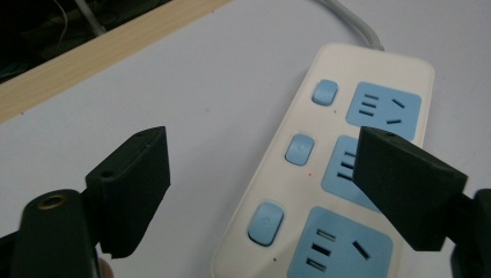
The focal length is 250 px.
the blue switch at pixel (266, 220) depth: 0.113 m
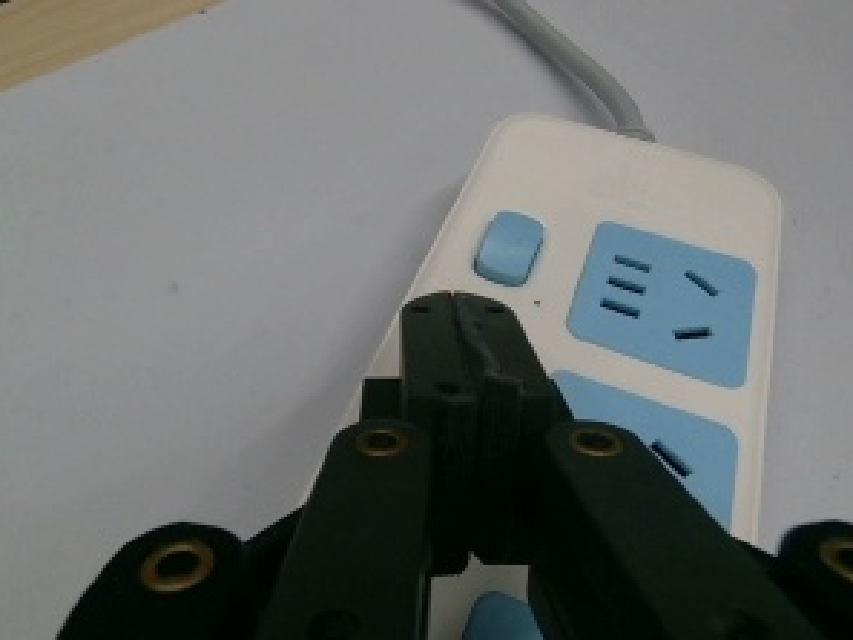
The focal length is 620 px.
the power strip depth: 0.138 m
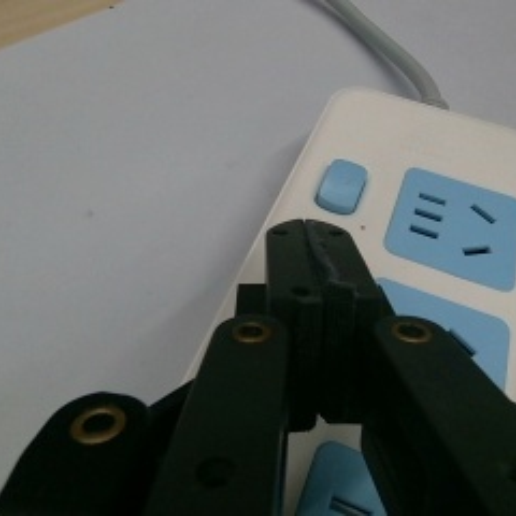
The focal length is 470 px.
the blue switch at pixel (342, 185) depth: 0.134 m
